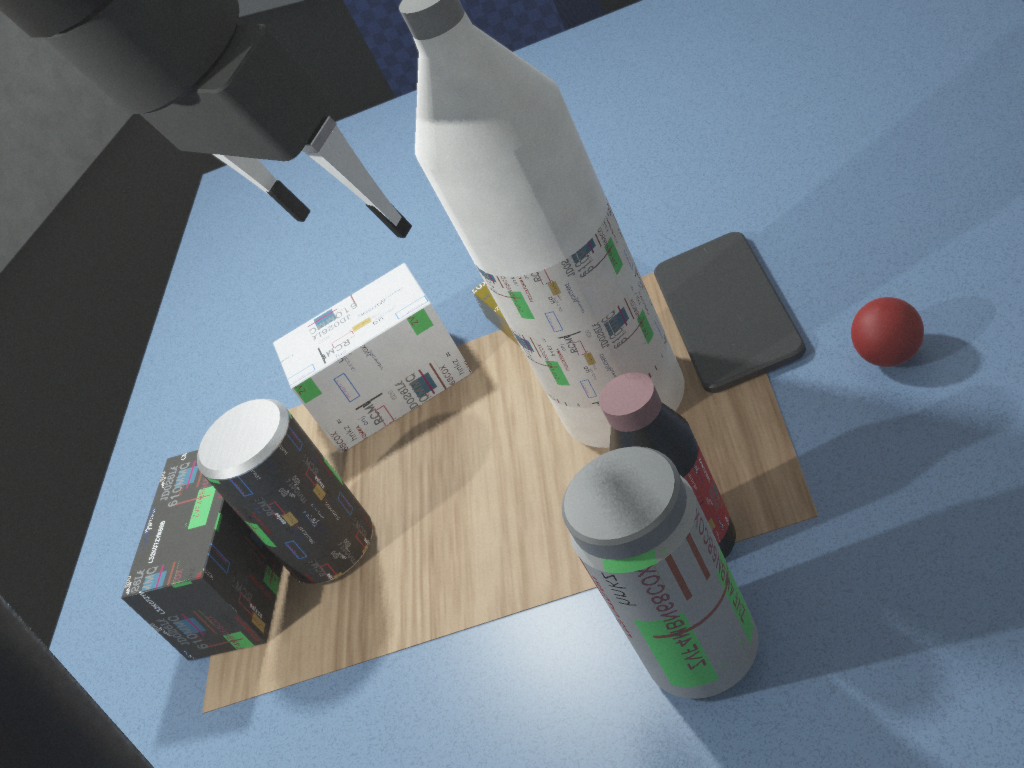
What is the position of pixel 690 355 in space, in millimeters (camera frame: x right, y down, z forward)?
(121, -19, 788)

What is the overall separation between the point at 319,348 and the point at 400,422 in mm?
83

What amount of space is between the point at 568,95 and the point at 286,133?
63.8 centimetres

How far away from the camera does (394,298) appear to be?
2.801 ft

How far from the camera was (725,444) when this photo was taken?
0.73 meters

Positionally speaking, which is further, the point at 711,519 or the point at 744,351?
the point at 744,351

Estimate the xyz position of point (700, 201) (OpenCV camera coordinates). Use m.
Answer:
(0.148, -0.143, 0.916)

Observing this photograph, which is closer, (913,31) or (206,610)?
(206,610)

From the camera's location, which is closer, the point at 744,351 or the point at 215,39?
the point at 215,39

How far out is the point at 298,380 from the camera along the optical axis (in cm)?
83.0

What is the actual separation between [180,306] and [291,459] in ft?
1.52

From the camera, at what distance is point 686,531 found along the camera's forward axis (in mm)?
538

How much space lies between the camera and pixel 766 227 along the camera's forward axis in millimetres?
862

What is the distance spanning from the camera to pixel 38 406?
265.9 centimetres

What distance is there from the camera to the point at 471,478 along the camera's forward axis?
80.0 centimetres

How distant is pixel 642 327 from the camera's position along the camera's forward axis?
722 millimetres

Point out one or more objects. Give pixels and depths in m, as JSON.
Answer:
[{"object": "bottle", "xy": [534, 218], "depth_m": 0.643}, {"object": "phone", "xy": [728, 312], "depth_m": 0.801}]

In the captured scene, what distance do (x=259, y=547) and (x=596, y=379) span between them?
0.26 meters
